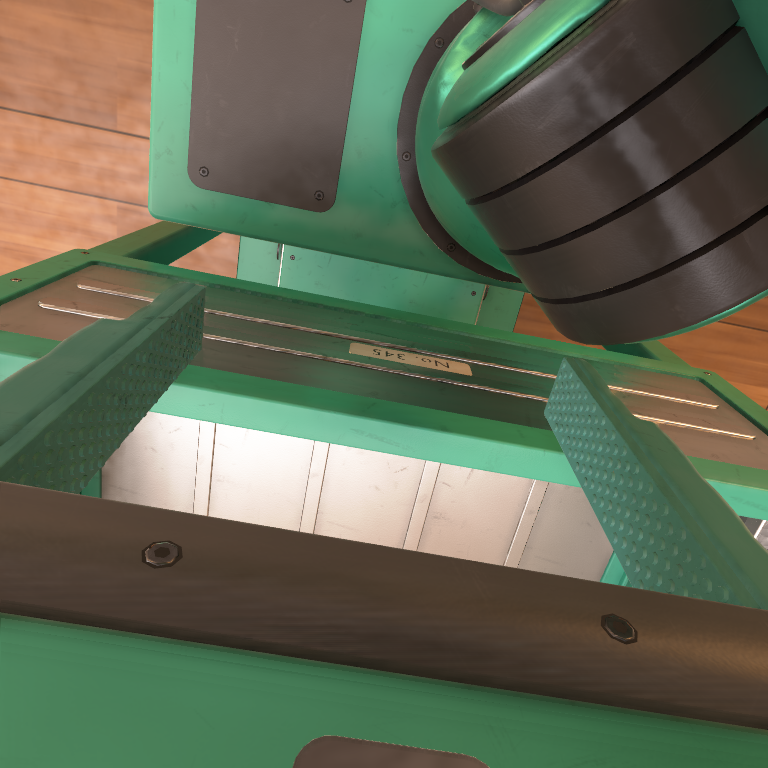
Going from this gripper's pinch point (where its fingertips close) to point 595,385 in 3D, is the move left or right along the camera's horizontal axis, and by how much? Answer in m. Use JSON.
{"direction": "right", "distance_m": 0.069}

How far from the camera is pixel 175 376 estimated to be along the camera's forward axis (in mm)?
180

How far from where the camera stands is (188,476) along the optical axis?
17.16 inches

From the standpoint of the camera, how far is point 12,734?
0.156ft

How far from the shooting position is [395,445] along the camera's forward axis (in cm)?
24.3

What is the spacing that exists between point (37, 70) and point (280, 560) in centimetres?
133.1

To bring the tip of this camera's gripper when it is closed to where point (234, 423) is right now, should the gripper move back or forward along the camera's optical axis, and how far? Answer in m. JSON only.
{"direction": "forward", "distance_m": 0.032}

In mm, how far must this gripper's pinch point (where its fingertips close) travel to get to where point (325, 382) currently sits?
67

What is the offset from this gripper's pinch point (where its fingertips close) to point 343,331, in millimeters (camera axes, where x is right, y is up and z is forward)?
(-23, 19, 123)

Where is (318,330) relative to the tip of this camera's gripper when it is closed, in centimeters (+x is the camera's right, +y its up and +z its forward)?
(-3.7, 1.9, 11.8)

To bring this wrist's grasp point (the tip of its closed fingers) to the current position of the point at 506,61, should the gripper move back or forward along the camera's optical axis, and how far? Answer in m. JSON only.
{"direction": "back", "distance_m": 0.033}

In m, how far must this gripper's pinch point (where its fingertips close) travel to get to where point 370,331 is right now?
0.143

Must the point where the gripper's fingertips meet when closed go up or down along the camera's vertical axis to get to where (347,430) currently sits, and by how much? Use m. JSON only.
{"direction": "down", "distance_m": 0.031}

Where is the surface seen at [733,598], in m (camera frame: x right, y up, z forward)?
(0.063, -0.039, 0.103)

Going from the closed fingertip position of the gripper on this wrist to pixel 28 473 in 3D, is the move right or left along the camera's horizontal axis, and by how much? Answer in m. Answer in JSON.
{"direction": "left", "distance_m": 0.064}

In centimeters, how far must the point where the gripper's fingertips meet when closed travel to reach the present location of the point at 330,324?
14.4

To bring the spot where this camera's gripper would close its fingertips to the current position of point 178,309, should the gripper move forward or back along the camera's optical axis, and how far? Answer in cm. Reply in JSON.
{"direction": "back", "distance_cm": 3.4}

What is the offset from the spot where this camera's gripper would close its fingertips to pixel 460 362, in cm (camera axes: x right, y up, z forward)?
(4.5, 0.1, 12.2)

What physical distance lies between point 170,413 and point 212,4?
28.6cm

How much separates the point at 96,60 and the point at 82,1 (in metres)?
0.093
